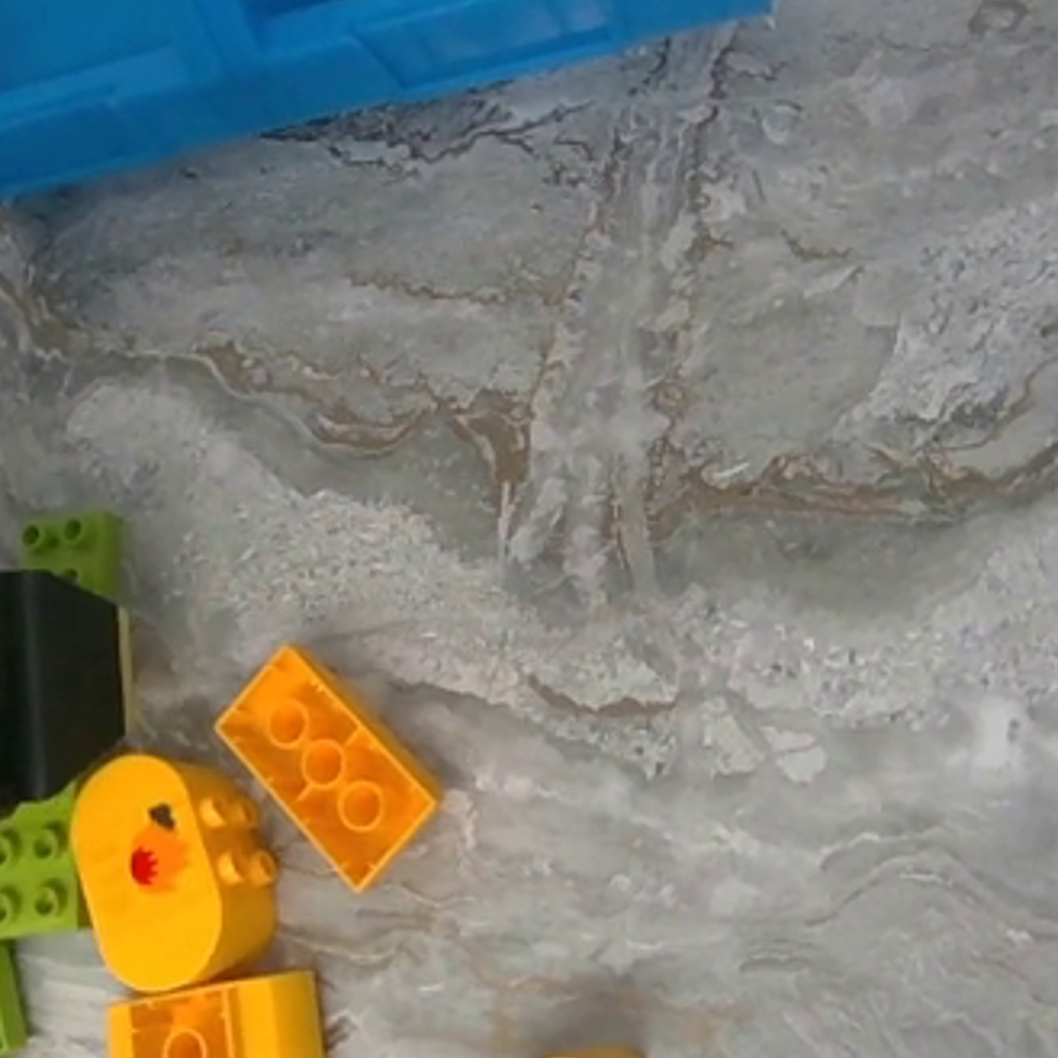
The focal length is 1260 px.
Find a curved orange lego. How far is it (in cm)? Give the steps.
Location: (172, 863)
Edge pixels: (146, 757), (206, 977)
Size in pixels = √((206 − 146)² + (977 − 757)²) = 228 px
Actual size ≈ 6.0 cm
Distance from the camera = focal length × actual size ÷ size in pixels = 1260 × 6.0 ÷ 228 = 33.2 cm
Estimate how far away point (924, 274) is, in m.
0.329
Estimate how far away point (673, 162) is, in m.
0.365
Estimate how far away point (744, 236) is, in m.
0.351
